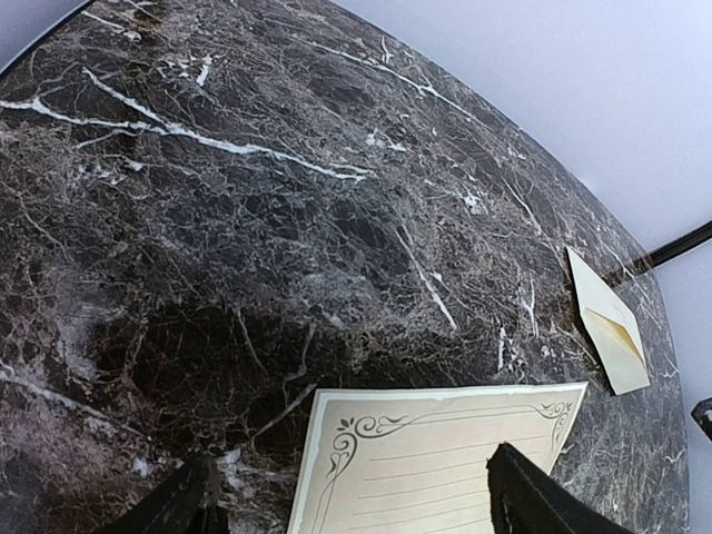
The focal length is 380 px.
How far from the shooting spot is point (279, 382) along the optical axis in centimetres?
19.0

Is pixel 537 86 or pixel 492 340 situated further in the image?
pixel 537 86

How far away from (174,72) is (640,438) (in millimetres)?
665

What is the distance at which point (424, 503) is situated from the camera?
0.179 m

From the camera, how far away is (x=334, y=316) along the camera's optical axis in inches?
8.80

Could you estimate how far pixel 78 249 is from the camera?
161mm

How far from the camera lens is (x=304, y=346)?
206 mm

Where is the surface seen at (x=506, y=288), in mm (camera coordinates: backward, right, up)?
(-325, 145, -18)

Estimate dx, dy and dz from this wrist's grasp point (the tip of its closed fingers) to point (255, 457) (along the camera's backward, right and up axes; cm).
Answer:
(-7.4, -4.7, -3.8)

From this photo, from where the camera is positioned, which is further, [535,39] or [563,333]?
[535,39]

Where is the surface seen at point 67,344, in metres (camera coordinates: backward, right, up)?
(-0.142, -0.129, -0.035)

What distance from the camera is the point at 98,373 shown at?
5.72 inches

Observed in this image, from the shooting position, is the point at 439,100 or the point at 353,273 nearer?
the point at 353,273

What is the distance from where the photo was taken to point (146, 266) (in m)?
0.178

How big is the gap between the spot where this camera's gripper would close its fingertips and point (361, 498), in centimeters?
9.1

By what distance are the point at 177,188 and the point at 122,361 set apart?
0.337 feet

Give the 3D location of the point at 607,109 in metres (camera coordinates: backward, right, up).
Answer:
(-0.494, 0.435, 0.264)

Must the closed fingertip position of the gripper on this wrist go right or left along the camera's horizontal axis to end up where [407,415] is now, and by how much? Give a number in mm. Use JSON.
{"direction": "right", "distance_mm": 25}

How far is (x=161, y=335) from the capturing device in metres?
0.169

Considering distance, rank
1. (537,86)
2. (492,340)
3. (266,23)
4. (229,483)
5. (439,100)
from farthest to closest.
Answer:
(537,86) > (439,100) > (266,23) > (492,340) > (229,483)

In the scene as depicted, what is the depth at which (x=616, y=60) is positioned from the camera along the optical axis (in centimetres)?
41.8

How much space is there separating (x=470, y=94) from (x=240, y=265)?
43.1 centimetres

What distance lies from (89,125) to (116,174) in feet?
0.143

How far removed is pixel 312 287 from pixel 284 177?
0.257 feet

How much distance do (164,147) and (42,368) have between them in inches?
5.73

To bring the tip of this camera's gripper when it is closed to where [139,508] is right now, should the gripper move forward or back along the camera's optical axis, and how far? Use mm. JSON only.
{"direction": "back", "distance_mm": 32}

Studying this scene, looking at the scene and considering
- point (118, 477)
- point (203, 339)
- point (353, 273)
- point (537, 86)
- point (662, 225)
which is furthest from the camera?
point (662, 225)
